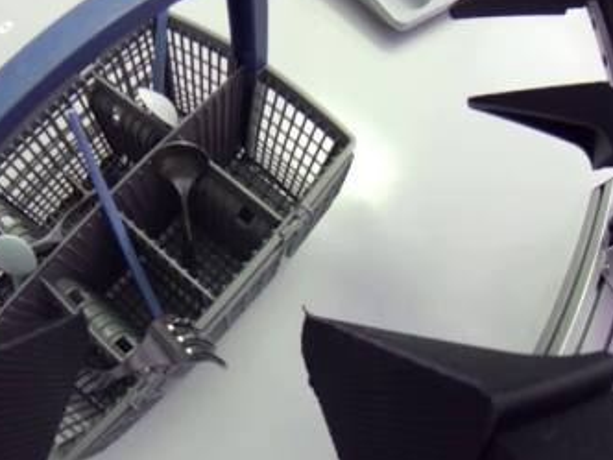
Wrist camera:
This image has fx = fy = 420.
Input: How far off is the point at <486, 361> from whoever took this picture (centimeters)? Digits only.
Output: 6.4
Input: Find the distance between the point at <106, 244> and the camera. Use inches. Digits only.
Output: 8.1
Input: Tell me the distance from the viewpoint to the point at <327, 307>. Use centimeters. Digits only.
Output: 31.0
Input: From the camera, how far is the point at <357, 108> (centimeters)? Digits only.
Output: 36.4
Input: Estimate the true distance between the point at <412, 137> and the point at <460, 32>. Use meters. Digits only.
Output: 0.179
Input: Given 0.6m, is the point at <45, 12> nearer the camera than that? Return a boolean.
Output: true
